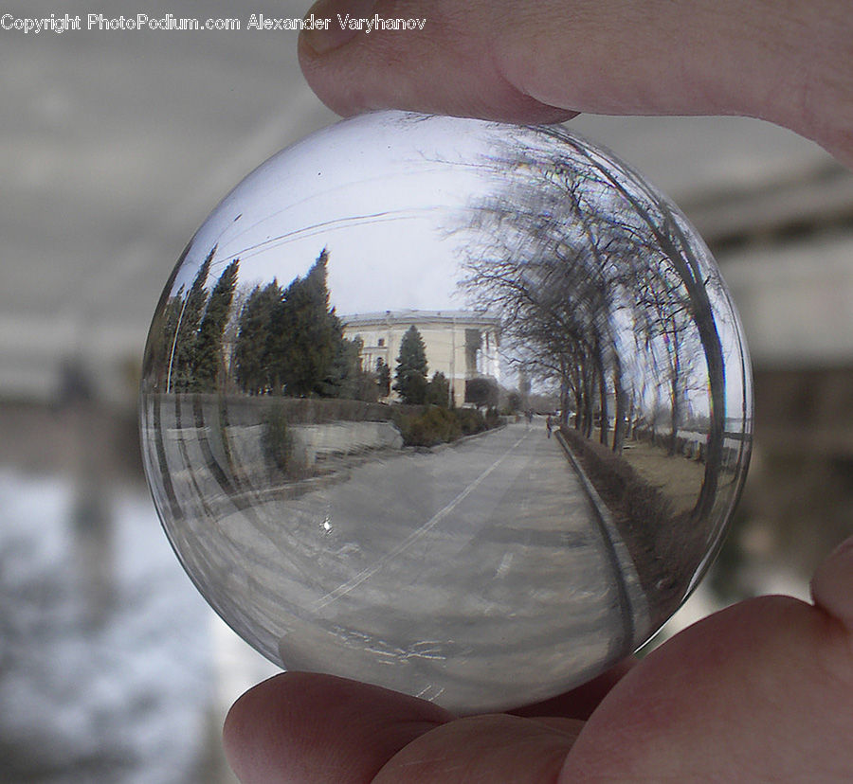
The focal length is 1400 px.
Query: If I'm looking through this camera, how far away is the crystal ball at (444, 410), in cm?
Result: 13.2 centimetres
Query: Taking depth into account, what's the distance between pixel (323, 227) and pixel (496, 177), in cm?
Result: 1.8 centimetres
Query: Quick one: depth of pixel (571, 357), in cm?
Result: 13.4 centimetres
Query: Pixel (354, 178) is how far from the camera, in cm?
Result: 13.9 centimetres
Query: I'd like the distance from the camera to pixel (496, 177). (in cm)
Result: 13.9 centimetres
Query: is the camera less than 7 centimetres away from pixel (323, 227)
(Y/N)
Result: N
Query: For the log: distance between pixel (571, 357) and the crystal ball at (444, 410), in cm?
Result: 1.3 centimetres
